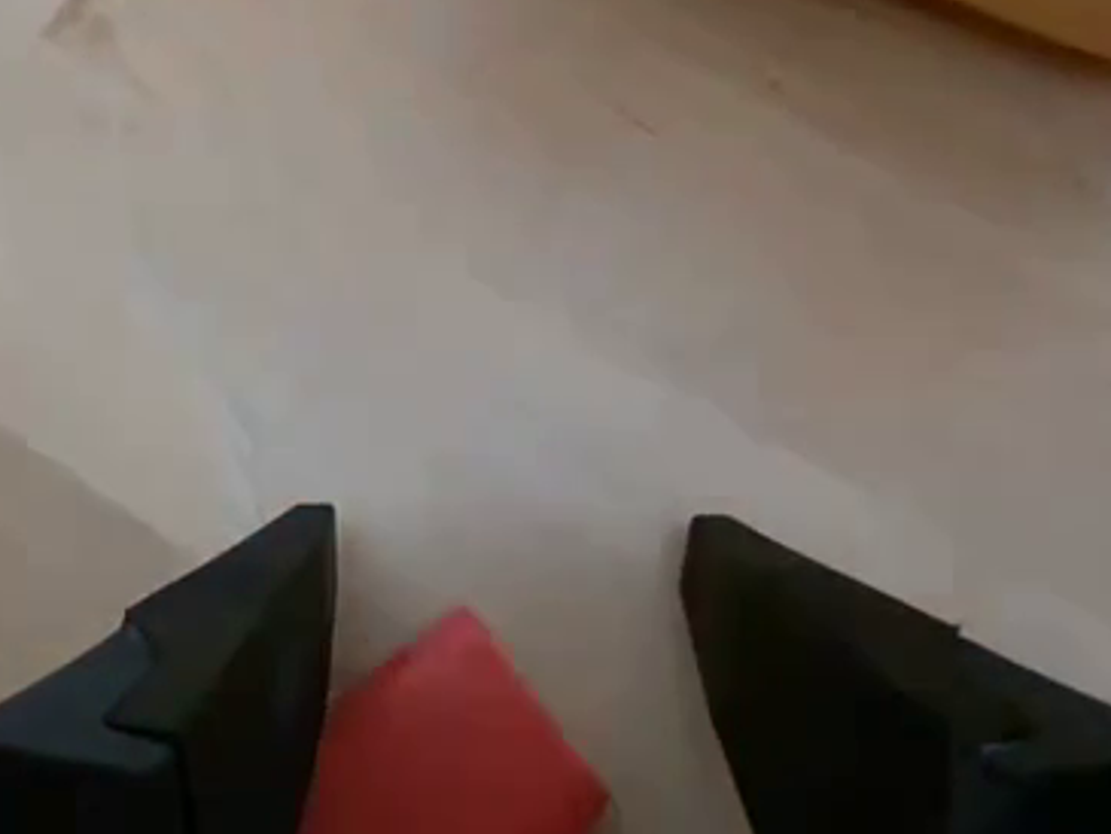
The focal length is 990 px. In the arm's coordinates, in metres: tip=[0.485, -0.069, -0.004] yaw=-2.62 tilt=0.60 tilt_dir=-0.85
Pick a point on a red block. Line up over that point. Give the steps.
Red block: pixel (455, 792)
Going straight down, the gripper lands at: (516, 536)
Offset right in the image ~ -0.006 m
Offset up in the image ~ -0.027 m
Image right, in the arm's axes = (cos(yaw), sin(yaw)) = (cos(-2.62), sin(-2.62)) = (-0.867, -0.498)
Image up, in the arm's axes = (-sin(yaw), cos(yaw)) = (0.498, -0.867)
Move = offset right * image right + offset up * image up = -0.006 * (-0.867, -0.498) + (-0.027) * (0.498, -0.867) = (-0.008, 0.026) m
Goal = tip + move = (0.485, -0.069) + (-0.008, 0.026) = (0.477, -0.043) m
Distance to move = sqrt((-0.008)**2 + 0.026**2) = 0.027 m
Lined up to begin with (within 0.02 m)? 0.027 >= 0.02, so no
